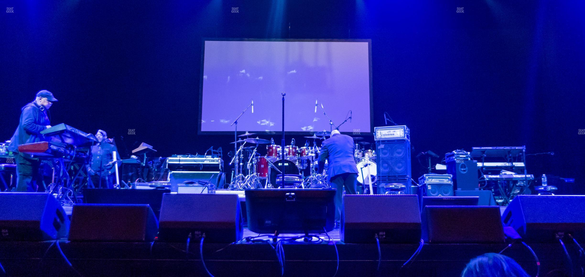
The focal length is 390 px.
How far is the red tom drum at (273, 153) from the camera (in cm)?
794.5
